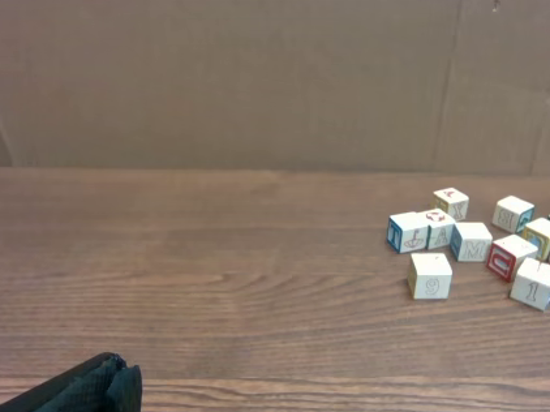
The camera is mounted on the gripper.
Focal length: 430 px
If the robot kept only the left half of the image, would the animal cube at (430, 271) still be visible?
A) yes
B) no
B) no
If the camera were rotated 180 degrees about its viewing axis, would the animal cube at (430, 271) appear to the left of the gripper?
A) no
B) yes
B) yes
